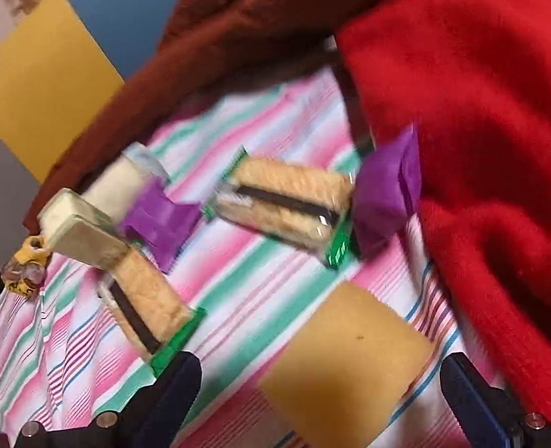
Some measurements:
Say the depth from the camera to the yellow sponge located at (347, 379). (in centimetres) ~10.8 centimetres
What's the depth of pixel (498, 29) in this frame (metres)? ~0.108 metres
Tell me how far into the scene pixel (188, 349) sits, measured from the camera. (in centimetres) ~17.8 centimetres
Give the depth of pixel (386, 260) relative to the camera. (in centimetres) ~16.1 centimetres
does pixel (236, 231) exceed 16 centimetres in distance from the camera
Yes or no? yes
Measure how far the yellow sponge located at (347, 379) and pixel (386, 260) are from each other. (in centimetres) ~7.5 centimetres
